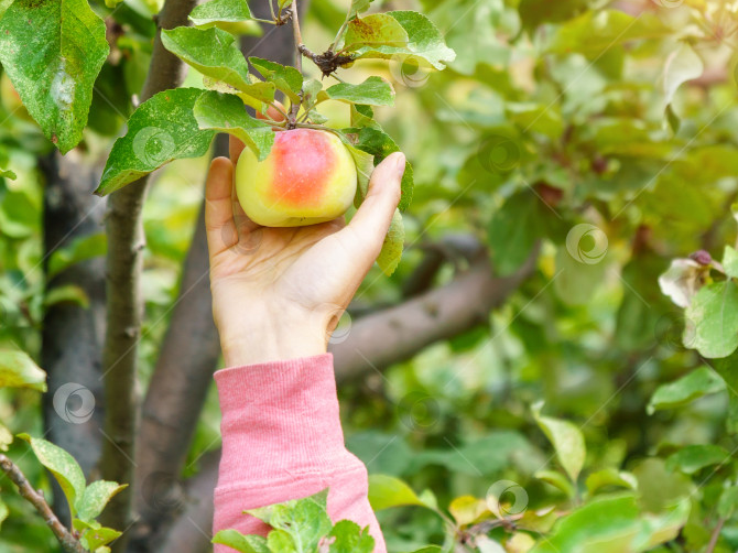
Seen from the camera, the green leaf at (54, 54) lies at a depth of 65.6 cm.
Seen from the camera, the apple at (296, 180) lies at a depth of 67.8 cm.
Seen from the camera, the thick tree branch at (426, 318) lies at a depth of 120.7 cm.
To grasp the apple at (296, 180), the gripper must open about 6.6 cm.
